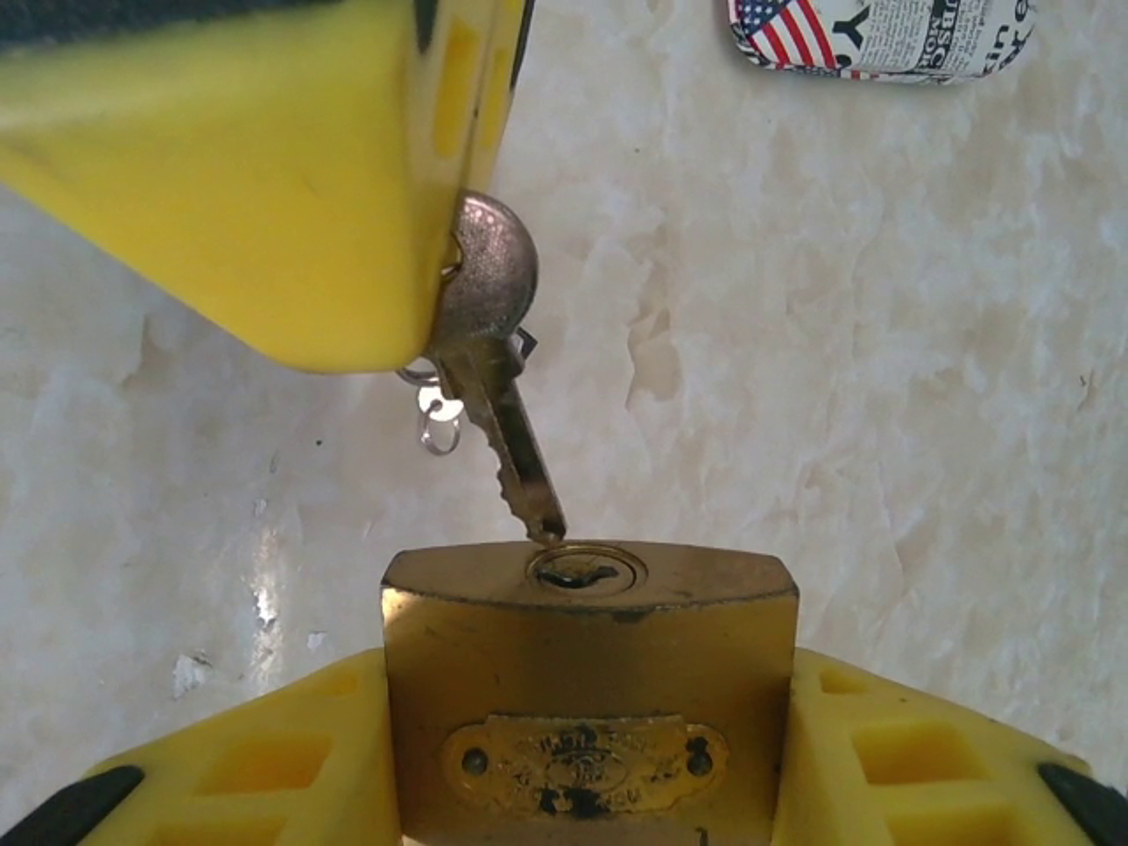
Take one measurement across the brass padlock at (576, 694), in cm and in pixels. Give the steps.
Physical size ≈ 4.5 cm
Endpoints: (390, 694), (786, 694)
Size in pixels = 786 − 390 = 396 px
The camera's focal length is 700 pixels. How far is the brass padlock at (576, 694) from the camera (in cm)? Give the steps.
Depth = focal length × physical size ÷ size in pixels = 700 × 4.5 ÷ 396 = 8.0 cm
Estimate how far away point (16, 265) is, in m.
0.211
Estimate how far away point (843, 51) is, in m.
0.292
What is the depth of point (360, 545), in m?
0.262
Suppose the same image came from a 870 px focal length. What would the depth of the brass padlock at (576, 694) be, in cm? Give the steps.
Depth = focal length × physical size ÷ size in pixels = 870 × 4.5 ÷ 396 = 9.9 cm
